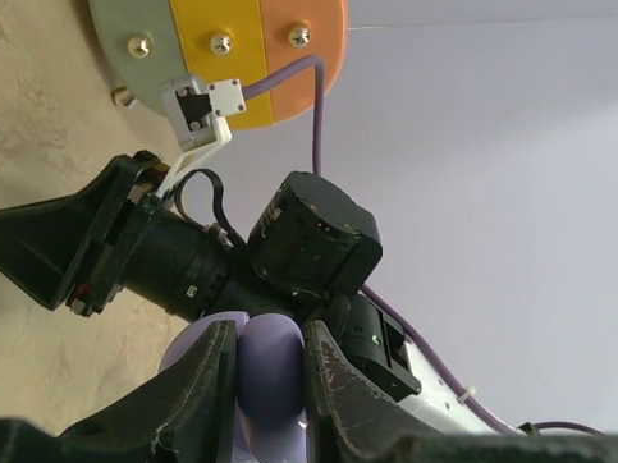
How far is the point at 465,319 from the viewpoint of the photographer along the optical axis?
85.1 centimetres

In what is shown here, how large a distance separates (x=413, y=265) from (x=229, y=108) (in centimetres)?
62.4

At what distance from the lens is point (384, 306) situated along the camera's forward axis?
0.38 metres

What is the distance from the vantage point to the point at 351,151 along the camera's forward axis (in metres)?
0.87

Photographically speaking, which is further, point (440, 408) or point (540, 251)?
point (540, 251)

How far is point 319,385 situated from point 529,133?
0.90 metres

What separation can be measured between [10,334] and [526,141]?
834 mm

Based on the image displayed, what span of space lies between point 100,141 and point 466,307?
0.64m

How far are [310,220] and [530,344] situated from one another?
72.1 centimetres

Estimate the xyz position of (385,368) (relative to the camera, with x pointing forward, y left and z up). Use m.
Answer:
(0.310, -0.048, -0.086)

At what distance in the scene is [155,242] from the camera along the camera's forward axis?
11.52 inches

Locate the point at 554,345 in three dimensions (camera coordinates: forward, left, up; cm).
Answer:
(85.0, -42.1, -19.6)

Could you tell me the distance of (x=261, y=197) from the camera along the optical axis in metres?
0.85

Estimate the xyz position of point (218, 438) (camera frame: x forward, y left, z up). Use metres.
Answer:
(0.103, 0.019, -0.044)

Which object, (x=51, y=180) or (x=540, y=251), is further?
(x=540, y=251)

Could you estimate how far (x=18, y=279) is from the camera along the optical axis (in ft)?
0.97

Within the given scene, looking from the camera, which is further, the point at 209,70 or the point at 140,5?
the point at 209,70

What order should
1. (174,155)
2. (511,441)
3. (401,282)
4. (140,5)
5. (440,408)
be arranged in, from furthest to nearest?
(401,282)
(174,155)
(140,5)
(440,408)
(511,441)

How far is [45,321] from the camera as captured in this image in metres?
0.40

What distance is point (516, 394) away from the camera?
840 mm

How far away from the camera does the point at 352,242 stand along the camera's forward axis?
28.1 centimetres

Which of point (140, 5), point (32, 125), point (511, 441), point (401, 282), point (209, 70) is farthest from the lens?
point (401, 282)

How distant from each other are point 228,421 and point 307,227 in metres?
0.16
